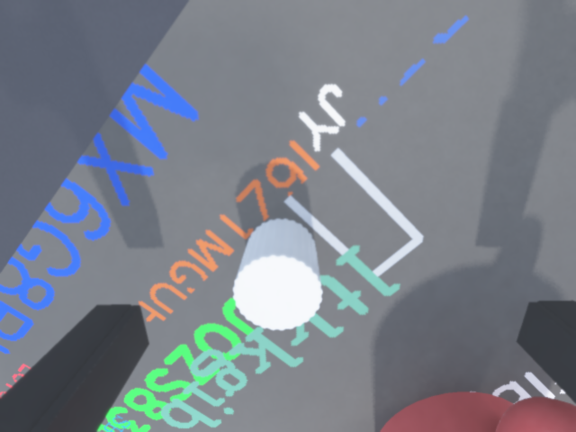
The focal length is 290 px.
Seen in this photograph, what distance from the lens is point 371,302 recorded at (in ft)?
0.35

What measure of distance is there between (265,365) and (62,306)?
3.14 inches

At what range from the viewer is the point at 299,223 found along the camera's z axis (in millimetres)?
95

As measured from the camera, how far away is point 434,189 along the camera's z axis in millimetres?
90

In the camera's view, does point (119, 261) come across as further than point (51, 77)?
Yes

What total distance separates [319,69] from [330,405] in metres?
0.13

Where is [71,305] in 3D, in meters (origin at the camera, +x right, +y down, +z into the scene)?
(-0.080, 0.033, 0.109)

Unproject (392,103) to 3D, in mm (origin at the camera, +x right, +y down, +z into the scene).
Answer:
(29, -31, 81)

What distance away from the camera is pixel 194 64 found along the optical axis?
0.259ft

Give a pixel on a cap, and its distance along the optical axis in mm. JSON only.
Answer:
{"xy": [279, 276], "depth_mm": 74}

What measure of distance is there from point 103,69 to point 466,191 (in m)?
0.11

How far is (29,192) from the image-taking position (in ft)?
0.31

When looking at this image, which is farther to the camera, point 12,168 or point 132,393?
point 132,393

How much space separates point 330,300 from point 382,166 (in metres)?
0.05

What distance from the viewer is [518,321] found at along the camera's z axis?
0.11m

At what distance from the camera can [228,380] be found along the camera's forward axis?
12.1 cm

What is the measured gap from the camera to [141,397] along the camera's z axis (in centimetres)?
12.5

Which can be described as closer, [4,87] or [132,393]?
[4,87]
